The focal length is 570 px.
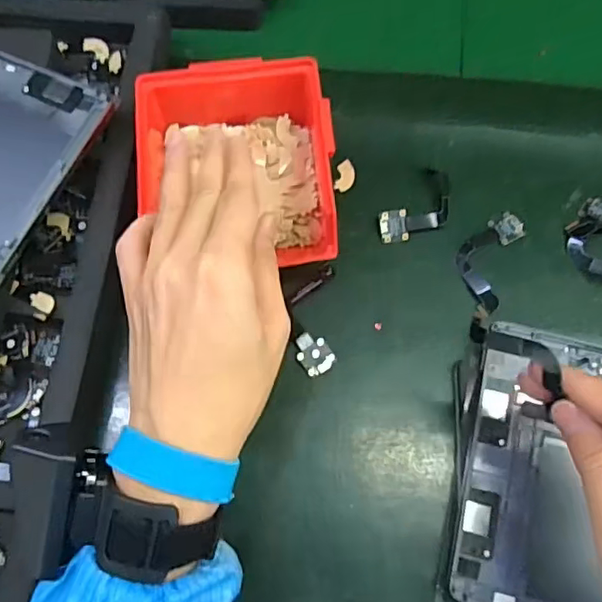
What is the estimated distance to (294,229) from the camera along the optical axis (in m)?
0.400

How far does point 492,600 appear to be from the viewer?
0.320m

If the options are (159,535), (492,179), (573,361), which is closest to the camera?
(159,535)

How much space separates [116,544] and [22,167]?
24.5 cm

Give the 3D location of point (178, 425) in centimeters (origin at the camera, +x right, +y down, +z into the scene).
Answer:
(-5.5, 5.6, 25.4)

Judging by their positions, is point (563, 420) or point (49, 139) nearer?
point (563, 420)

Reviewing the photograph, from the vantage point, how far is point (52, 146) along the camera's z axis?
37.0 centimetres

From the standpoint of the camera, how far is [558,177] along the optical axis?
16.52 inches

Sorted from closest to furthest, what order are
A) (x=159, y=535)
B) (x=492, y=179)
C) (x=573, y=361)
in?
(x=159, y=535) → (x=573, y=361) → (x=492, y=179)

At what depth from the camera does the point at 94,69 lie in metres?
0.438

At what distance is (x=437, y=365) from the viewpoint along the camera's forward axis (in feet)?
1.241

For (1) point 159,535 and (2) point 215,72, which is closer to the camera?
(1) point 159,535

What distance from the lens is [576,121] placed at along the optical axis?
43.7 cm

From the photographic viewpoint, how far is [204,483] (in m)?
0.254

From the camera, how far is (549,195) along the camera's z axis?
0.417 m

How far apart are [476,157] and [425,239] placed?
0.075 m

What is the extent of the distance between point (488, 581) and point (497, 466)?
64mm

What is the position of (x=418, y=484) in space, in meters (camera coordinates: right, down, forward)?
(0.072, 0.113, 0.353)

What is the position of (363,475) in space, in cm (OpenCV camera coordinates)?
(3.9, 10.9, 35.5)

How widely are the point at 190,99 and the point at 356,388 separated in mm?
225

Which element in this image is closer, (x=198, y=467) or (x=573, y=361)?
(x=198, y=467)

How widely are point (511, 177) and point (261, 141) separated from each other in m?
0.182

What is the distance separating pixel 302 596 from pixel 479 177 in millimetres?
305
